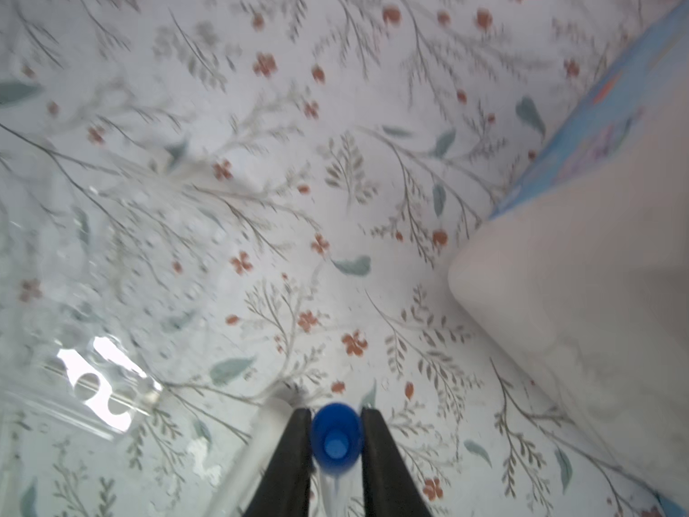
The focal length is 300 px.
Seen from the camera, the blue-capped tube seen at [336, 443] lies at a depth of 8 cm.
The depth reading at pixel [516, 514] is 21 cm.
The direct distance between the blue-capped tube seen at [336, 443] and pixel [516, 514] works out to 21 cm.
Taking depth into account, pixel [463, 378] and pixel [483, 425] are 3 cm apart.
